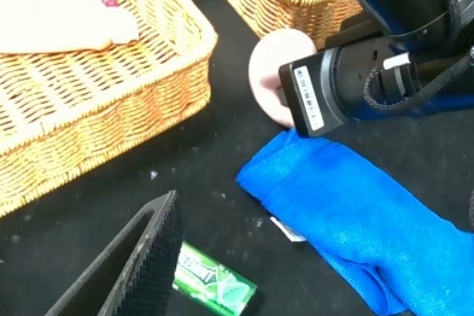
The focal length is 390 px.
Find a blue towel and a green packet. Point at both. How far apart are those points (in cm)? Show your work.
Blue towel: pixel (411, 262), depth ~ 26.6 cm
Green packet: pixel (208, 281), depth ~ 26.7 cm
Gap in the image plane ~ 14.0 cm
Depth gap = 26.7 - 26.6 = 0.1 cm
Straight-line distance = sqrt(gap in the image plane**2 + depth gap**2) = sqrt(14.0**2 + 0.1**2) = 14.0 cm
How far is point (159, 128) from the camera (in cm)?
32.0
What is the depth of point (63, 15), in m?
0.315
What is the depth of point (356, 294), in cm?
30.6
